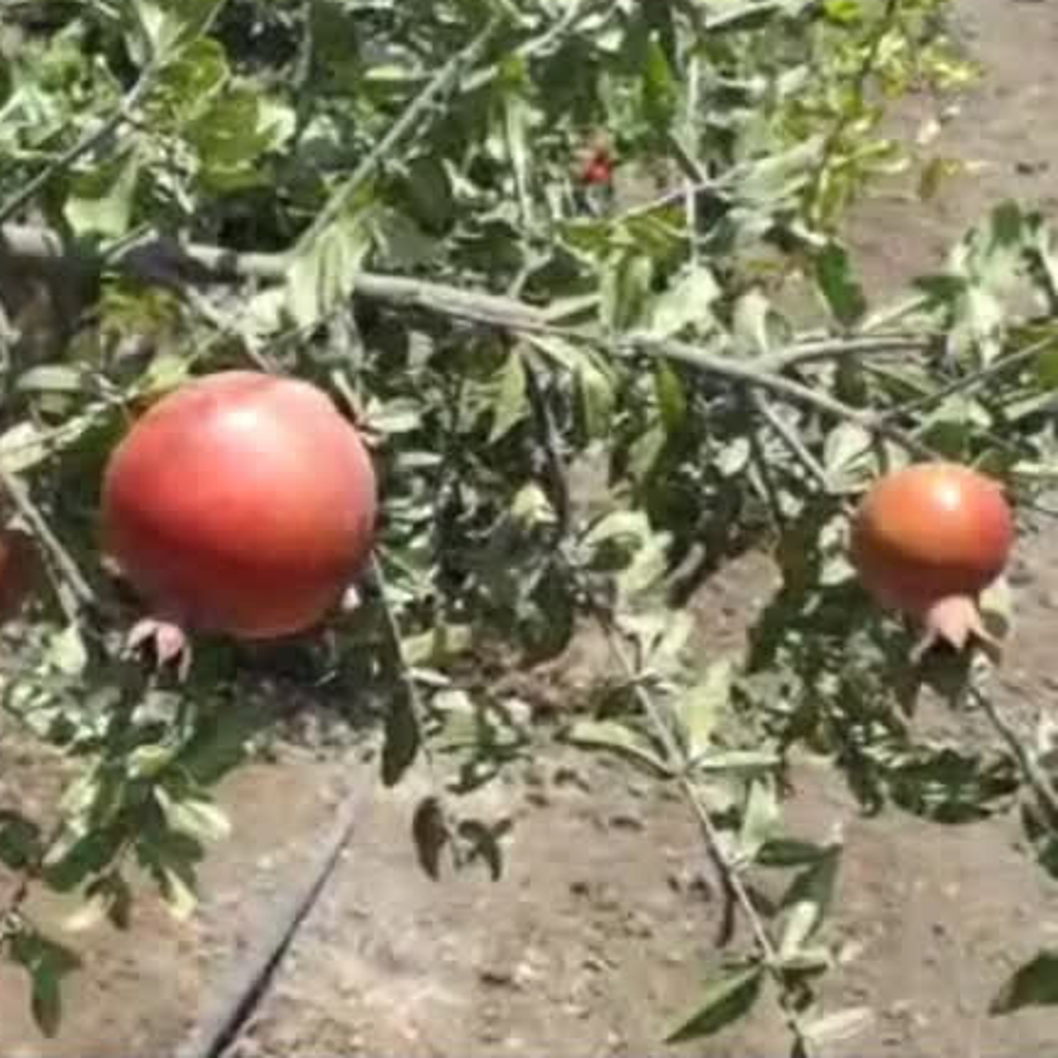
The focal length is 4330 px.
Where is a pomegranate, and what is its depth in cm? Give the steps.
Position in the image: (238, 509)
Opposite edges: (135, 641), (335, 409)
Apparent size = sqrt((335 - 135)^2 + (641 - 409)^2) = 306 px
Actual size: about 9.3 cm
Distance from the camera = focal length * actual size / apparent size = 4330 * 9.3 / 306 = 131.6 cm
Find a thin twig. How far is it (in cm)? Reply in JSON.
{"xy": [40, 255], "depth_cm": 143.3}
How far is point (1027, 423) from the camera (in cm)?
146.0
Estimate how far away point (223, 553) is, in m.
1.307
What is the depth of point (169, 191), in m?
1.430
